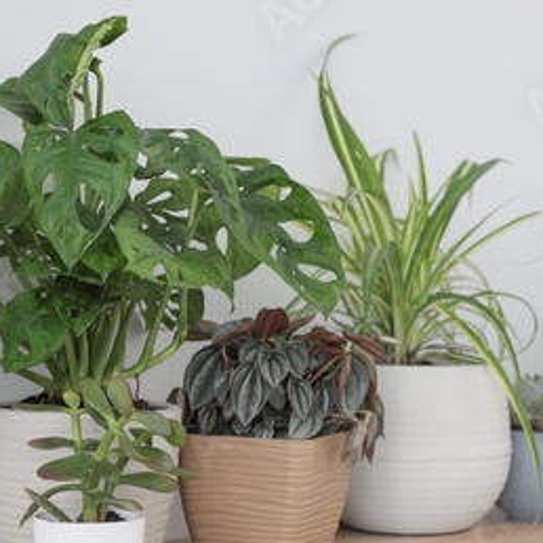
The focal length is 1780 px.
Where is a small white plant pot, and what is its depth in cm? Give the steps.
Location: (434, 453)
Endpoints: (386, 531), (485, 367)
Size in pixels = √((485 - 386)² + (531 - 367)²) = 192 px
Physical size ≈ 15.5 cm
Depth = focal length × physical size / size in pixels = 1780 × 15.5 / 192 = 143.7 cm
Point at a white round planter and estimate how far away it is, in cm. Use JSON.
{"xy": [24, 476], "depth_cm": 120.4}
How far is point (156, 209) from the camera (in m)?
1.255
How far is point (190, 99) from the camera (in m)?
1.423
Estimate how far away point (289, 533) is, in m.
1.271
